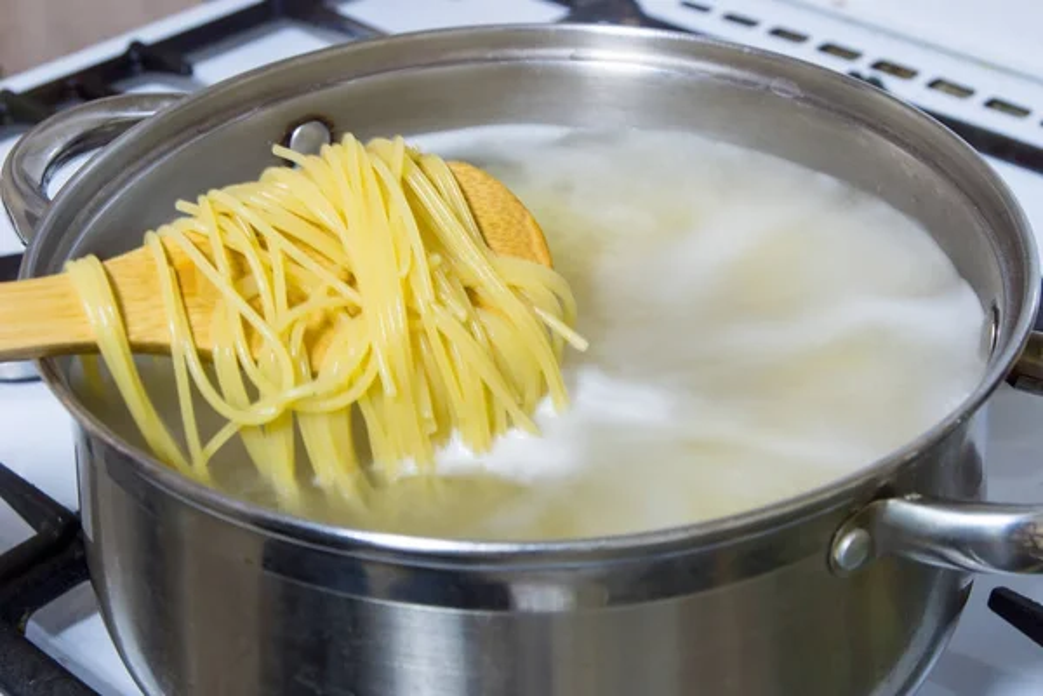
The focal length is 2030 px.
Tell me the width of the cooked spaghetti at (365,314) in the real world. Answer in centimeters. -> 13.8
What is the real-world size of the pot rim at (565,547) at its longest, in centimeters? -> 21.9
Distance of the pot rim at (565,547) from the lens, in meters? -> 0.447
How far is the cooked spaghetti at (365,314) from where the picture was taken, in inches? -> 22.7
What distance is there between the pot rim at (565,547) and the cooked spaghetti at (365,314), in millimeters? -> 150
